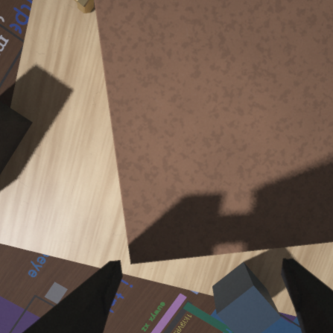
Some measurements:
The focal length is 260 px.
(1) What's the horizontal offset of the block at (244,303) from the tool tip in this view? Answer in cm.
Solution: 3.8 centimetres to the right
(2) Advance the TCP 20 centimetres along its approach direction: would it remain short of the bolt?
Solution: no
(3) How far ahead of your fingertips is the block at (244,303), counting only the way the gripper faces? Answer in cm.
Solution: 3.9 centimetres
